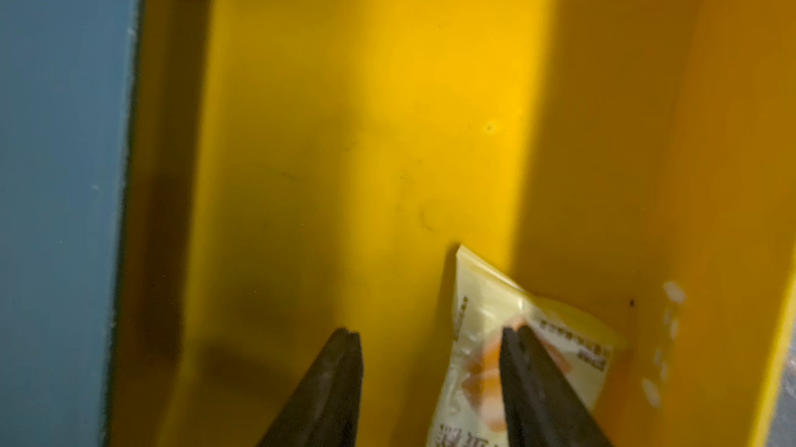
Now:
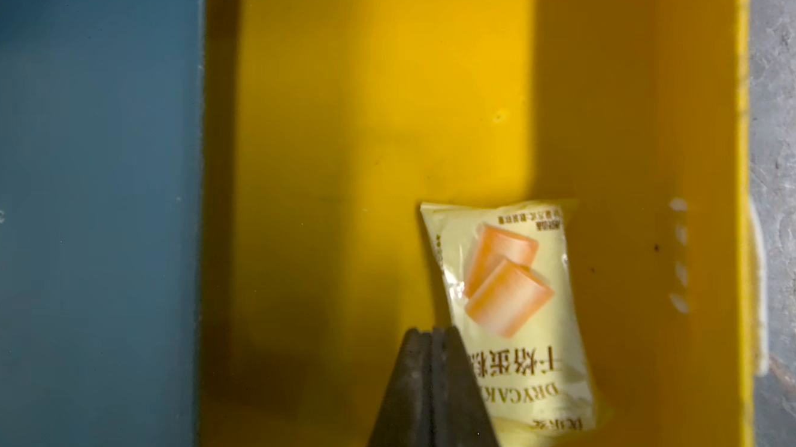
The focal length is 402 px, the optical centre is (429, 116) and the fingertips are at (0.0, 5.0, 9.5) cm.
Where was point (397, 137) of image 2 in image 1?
[374, 126]
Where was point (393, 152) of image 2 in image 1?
[367, 141]
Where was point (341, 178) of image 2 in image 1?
[309, 156]
